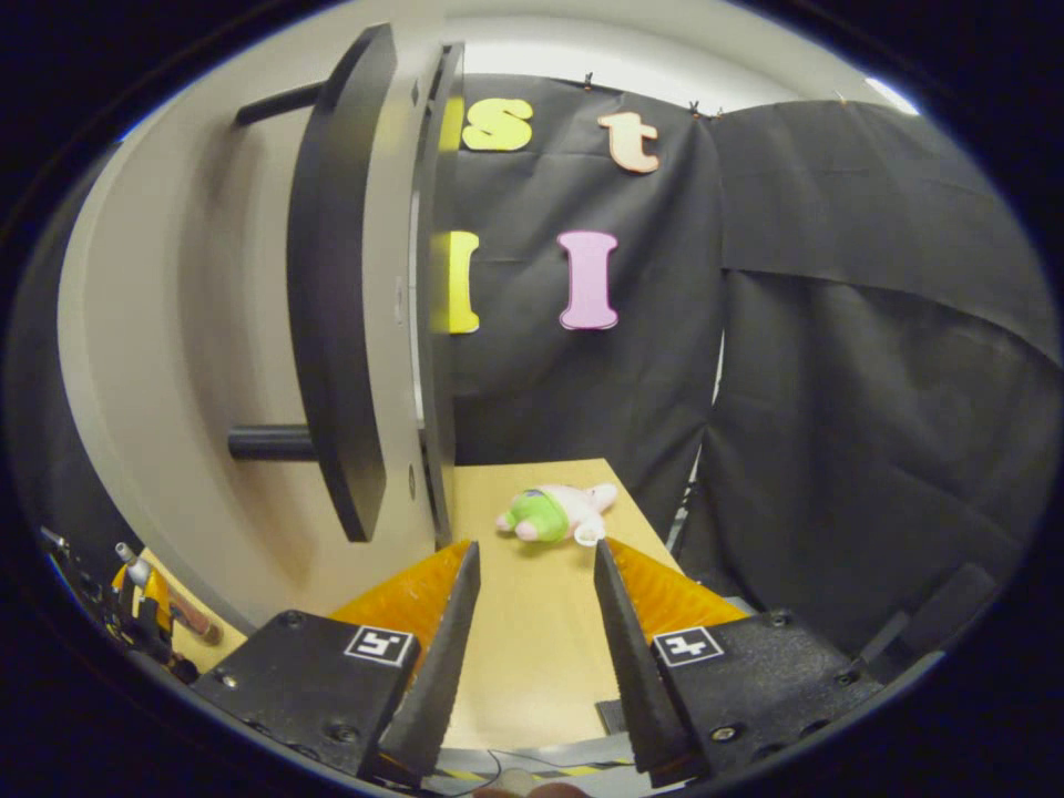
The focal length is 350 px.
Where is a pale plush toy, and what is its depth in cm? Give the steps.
Pixel: (554, 511)
Opposite edges: (502, 514), (601, 514)
Size in pixels = 601 − 502 = 99 px
Actual size ≈ 17.8 cm
Distance = focal length × actual size / size in pixels = 350 × 17.8 / 99 = 62.9 cm
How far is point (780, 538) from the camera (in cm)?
74.2
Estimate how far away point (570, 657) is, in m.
0.38
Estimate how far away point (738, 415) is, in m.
0.89
